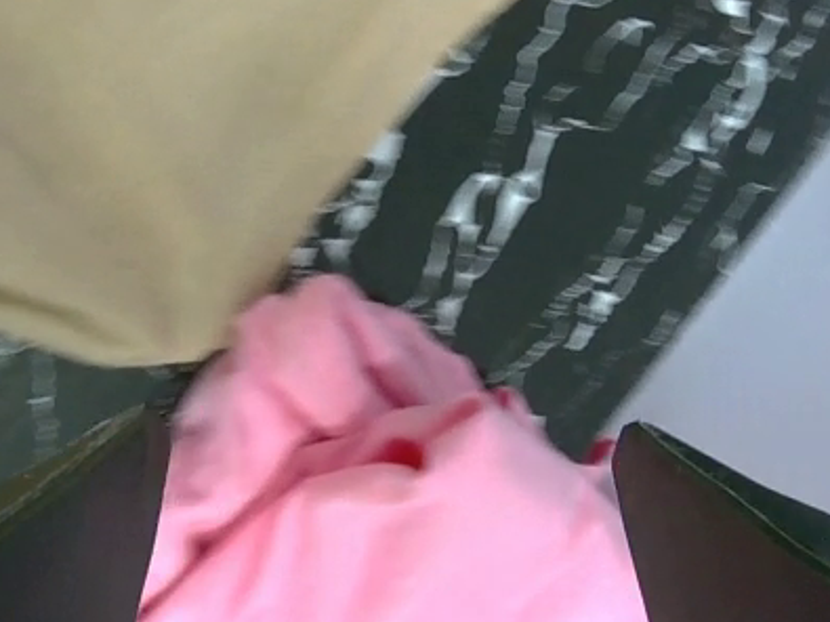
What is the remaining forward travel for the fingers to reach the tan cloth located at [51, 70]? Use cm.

9.0 cm in the pointing direction.

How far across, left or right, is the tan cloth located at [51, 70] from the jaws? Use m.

That's 0.078 m to the left.

